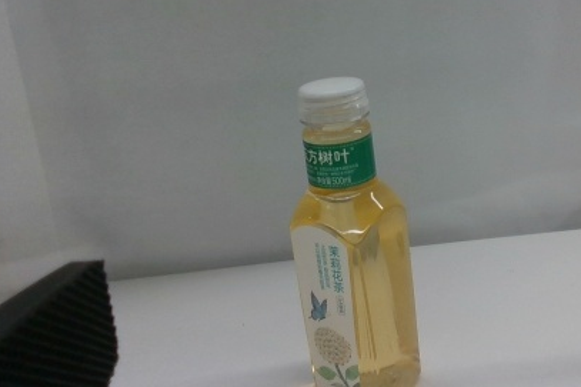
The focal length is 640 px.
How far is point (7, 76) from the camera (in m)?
0.563
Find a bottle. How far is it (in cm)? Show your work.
Position in the image: (350, 229)
Endpoints: (291, 239), (408, 228)
Apparent size = √((408 − 291)² + (239 − 228)²) = 118 px
Actual size ≈ 7.0 cm
Distance from the camera = focal length × actual size ÷ apparent size = 640 × 7.0 ÷ 118 = 38.0 cm
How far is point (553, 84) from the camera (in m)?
0.593
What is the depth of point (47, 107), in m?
0.573
